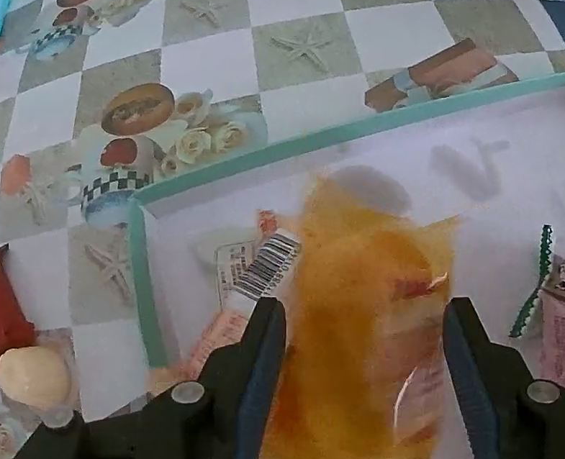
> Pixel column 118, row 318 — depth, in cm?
23.4
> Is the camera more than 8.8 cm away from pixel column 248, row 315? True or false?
true
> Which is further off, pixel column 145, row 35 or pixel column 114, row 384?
pixel column 145, row 35
